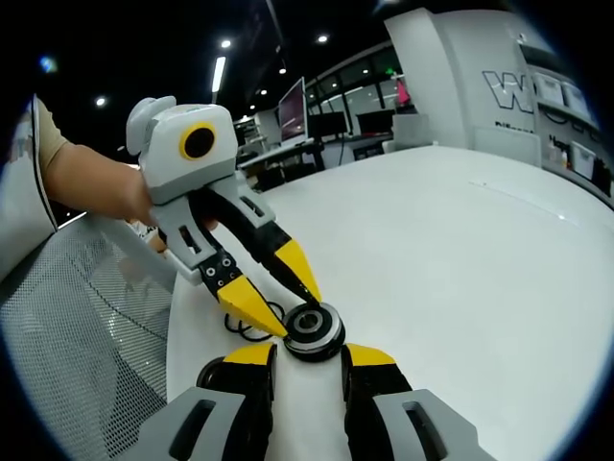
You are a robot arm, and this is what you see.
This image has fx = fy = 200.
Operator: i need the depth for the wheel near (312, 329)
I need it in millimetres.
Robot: Looks like 122 mm.
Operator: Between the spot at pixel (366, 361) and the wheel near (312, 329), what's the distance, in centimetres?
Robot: Roughly 5.1 cm in a straight line.
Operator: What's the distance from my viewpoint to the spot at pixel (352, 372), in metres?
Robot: About 0.070 m from the camera.
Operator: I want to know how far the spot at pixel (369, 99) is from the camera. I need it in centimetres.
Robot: About 261.9 cm.
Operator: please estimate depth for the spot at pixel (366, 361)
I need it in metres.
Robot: Close to 0.077 m.
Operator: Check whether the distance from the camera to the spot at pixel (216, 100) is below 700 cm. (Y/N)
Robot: Y.
